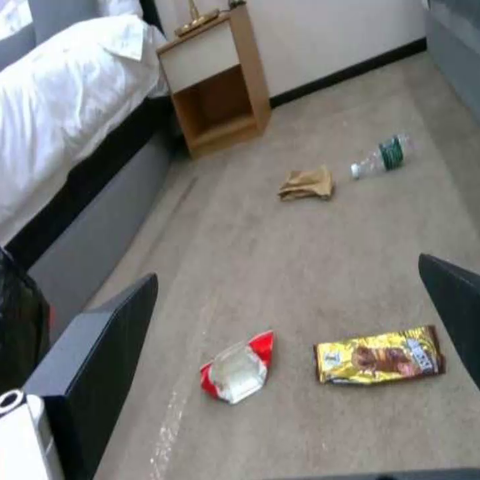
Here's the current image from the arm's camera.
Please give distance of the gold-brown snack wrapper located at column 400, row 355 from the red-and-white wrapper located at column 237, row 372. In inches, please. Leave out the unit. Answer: 11.2
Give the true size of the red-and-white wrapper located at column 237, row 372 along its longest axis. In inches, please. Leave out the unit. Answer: 5.4
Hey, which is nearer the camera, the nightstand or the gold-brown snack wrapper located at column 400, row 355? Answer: gold-brown snack wrapper
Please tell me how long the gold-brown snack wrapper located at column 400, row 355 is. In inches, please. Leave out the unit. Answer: 7.8
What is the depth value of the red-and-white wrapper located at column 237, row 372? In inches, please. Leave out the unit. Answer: 24.1
